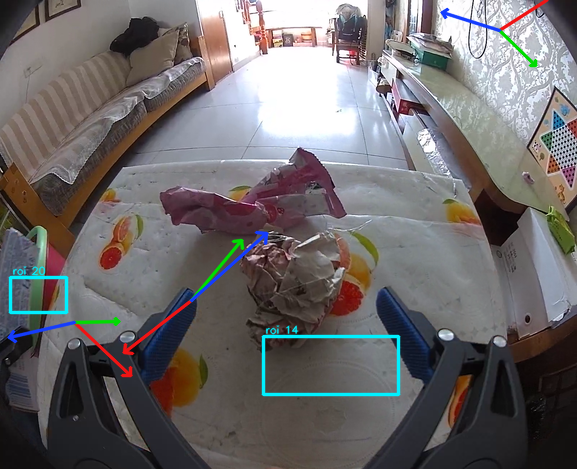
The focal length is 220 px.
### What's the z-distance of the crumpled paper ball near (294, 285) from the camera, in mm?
120 millimeters.

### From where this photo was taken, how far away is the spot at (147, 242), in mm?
204 millimeters.

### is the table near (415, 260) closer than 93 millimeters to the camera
Nope.

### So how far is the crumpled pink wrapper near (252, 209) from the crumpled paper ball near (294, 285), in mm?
78 millimeters.

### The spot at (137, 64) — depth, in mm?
1159 millimeters.

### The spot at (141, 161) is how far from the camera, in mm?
1112 millimeters.

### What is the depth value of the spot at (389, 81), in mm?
1077 millimeters.

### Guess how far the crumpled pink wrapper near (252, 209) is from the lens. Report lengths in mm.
175 millimeters.

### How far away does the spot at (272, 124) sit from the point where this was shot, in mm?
1193 millimeters.

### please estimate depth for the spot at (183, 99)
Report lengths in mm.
1703 millimeters.

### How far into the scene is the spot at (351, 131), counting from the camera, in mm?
1114 millimeters.

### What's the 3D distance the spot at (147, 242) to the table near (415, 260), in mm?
265 millimeters.

